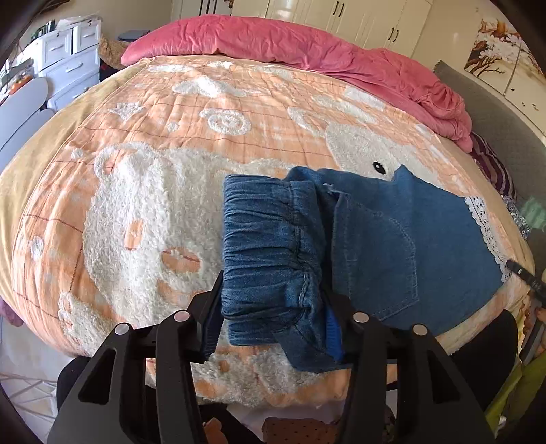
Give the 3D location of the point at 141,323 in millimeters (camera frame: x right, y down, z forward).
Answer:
(-86, 66, 108)

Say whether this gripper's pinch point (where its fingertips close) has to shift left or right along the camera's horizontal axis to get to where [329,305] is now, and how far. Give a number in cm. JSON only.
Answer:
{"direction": "right", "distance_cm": 2.6}

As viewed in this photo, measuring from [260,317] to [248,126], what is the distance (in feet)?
0.82

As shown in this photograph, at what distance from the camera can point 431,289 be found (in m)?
0.16

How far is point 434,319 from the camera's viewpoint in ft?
0.48

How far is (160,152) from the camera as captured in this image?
195 millimetres

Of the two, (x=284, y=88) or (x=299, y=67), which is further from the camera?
(x=299, y=67)

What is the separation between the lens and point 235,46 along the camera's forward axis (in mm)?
535

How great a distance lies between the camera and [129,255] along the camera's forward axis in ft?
0.43

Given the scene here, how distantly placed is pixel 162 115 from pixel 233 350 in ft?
0.99

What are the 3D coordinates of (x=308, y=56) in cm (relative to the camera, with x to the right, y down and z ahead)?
(14.3, -64.9, 60.2)

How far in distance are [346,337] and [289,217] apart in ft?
0.23

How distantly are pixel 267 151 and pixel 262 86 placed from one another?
258mm

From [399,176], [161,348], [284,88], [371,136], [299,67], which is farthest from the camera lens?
[299,67]

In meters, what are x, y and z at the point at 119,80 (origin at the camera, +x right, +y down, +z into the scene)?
(-0.369, -0.354, 0.314)

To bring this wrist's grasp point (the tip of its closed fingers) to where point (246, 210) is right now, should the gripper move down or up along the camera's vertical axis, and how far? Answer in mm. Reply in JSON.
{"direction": "up", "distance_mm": 43}

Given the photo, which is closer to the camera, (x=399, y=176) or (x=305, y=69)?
(x=399, y=176)

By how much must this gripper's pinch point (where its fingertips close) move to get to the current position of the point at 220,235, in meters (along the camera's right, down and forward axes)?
(-0.038, -0.027, 0.027)

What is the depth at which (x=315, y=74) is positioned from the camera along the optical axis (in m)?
0.60

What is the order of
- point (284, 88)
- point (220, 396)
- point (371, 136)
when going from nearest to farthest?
point (220, 396) < point (371, 136) < point (284, 88)

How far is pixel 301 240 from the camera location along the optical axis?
0.11 metres

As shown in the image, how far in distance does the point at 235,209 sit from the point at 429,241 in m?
0.22

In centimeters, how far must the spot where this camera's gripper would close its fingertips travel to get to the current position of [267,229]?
4.0

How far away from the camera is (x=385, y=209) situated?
19.3 centimetres

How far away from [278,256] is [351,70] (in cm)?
89.3

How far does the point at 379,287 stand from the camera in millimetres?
144

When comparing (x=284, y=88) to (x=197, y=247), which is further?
(x=284, y=88)
